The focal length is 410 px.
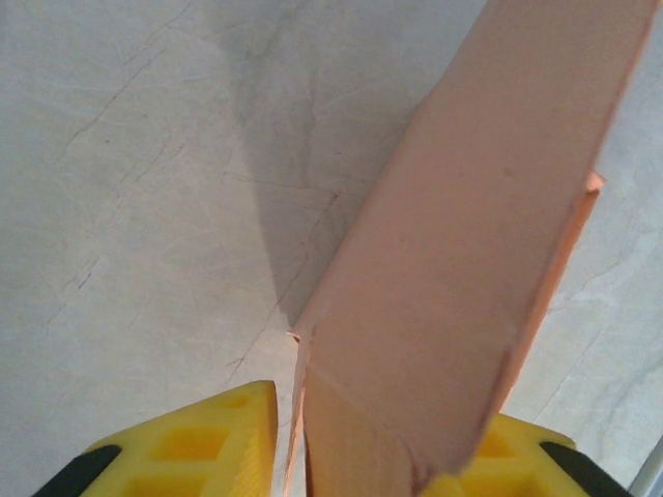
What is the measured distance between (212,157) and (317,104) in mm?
63

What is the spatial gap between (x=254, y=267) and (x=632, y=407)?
0.898ft

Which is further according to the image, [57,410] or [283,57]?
[283,57]

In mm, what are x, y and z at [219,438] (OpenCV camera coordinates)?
(-18, 33, 70)

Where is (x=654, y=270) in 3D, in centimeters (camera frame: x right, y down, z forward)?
(23.3, 1.5, 28.6)

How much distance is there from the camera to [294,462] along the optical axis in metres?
0.21

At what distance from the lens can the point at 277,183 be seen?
0.684 ft

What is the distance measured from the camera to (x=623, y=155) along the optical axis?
0.28 m

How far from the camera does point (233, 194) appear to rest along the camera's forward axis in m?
0.20

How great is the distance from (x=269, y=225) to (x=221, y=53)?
8.9 centimetres

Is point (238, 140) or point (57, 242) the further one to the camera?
point (238, 140)

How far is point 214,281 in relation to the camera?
198 mm

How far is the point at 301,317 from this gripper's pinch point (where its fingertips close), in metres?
0.12

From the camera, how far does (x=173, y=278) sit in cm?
19.2

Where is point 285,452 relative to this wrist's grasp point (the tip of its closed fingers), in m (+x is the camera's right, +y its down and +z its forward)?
(-0.021, 0.068, 0.112)

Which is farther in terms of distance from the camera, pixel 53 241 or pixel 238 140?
pixel 238 140

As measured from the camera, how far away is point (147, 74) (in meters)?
0.19

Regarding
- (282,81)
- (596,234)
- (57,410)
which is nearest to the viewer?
(57,410)

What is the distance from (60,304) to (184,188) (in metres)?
0.07

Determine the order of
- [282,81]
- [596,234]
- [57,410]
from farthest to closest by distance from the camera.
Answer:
[596,234] → [282,81] → [57,410]

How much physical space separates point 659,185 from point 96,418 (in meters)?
0.38

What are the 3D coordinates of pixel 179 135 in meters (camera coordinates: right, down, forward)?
(-0.070, -0.055, 0.195)

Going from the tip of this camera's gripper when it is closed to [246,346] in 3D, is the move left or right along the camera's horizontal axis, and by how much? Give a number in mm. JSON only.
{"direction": "left", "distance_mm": 40}

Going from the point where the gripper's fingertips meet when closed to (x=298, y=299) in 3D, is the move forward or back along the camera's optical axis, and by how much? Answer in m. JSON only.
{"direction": "forward", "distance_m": 0.118}

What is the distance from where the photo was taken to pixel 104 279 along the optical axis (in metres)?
0.18

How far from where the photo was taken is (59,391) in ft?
0.58

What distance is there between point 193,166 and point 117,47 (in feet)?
0.21
